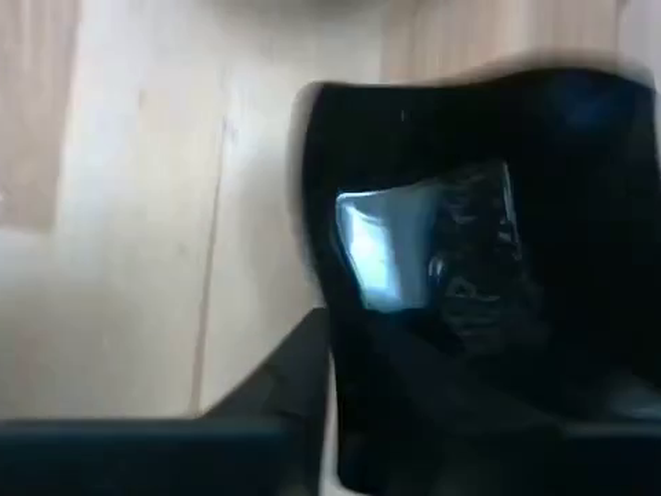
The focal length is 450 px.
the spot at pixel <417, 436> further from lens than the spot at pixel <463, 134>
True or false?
False
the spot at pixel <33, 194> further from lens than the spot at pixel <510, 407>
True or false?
True
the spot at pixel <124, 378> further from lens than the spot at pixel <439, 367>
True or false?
True
